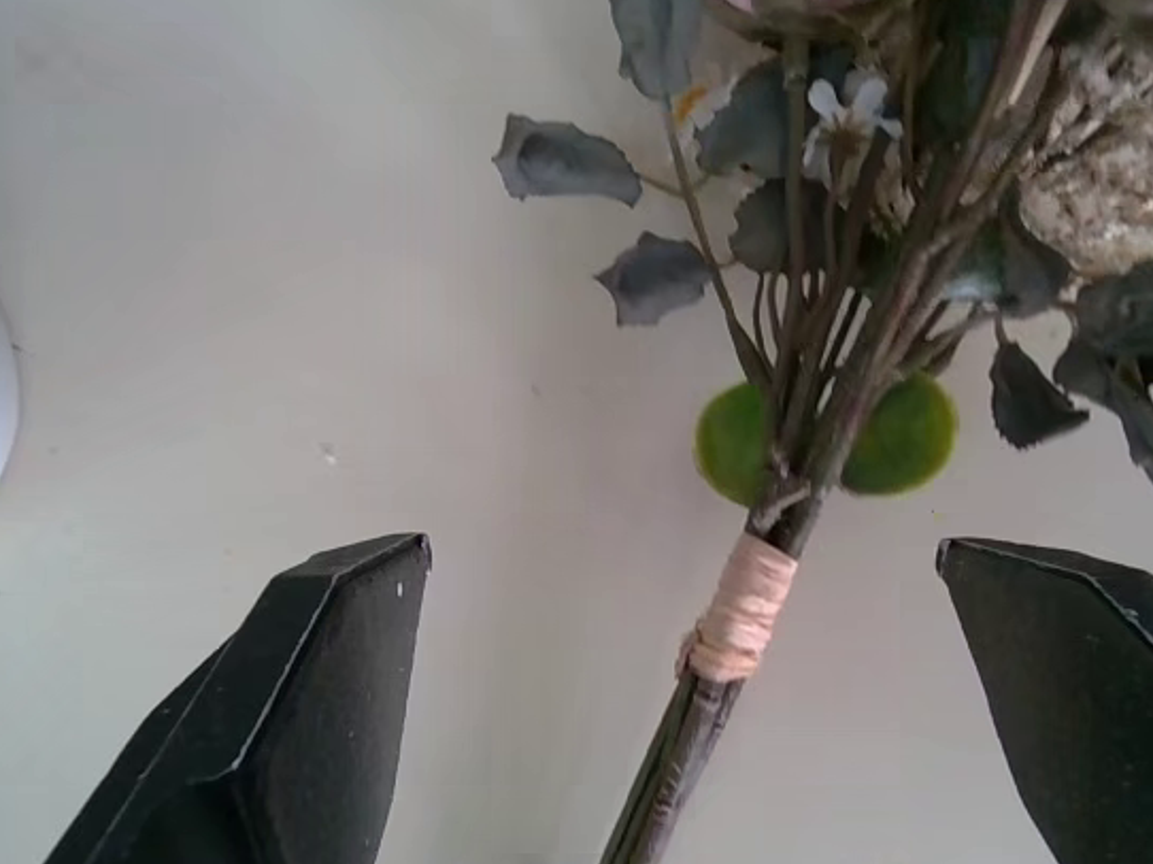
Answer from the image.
How far off is the tan binding seen at (739, 605) from whoever took this picture? Round it.
15 cm
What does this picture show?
A bundle of artificial-looking flowers and leafy stems, wrapped with a pale pinkish-tan band, lies on a whitish surface between two dark gripper fingers, with rounded green shapes behind the stems.
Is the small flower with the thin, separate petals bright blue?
No, that small flower has white petals.
Give your best guess for how wide the tan binding seen at (739, 605) is. Round it.
1 cm
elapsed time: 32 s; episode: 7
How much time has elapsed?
32 s
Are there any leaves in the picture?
Yes, there are several leaves attached to the stems.
